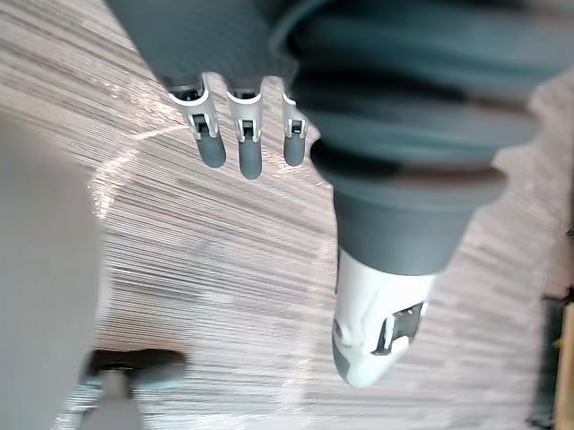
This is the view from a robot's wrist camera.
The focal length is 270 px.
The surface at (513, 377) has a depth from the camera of 115 cm.
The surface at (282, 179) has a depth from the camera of 64 cm.
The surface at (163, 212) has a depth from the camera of 52 cm.
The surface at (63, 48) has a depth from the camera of 44 cm.
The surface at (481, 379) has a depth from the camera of 102 cm.
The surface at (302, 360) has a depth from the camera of 66 cm.
